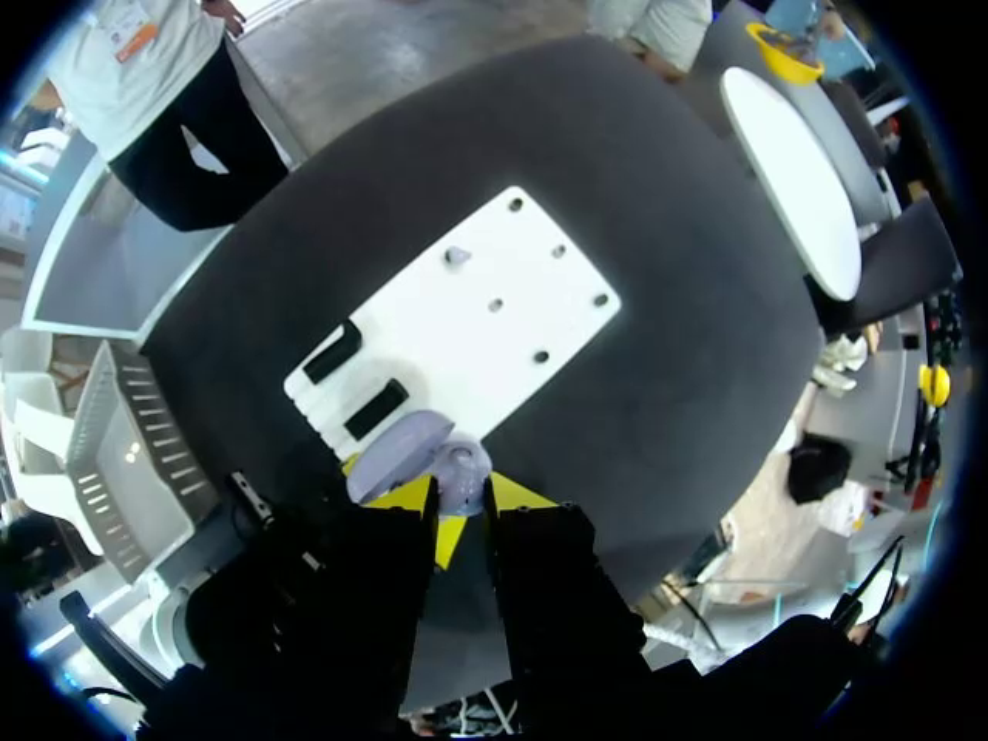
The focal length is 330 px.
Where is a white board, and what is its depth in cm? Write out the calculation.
Pixel: (457, 332)
Endpoints: (396, 275), (508, 414)
Apparent size = sqrt((508 - 396)**2 + (414 - 275)**2) = 179 px
Physical size ~ 15.8 cm
Distance from the camera = focal length * physical size / apparent size = 330 * 15.8 / 179 = 29.1 cm
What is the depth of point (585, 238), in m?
0.293
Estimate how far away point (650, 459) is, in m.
0.294
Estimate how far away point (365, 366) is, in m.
0.274
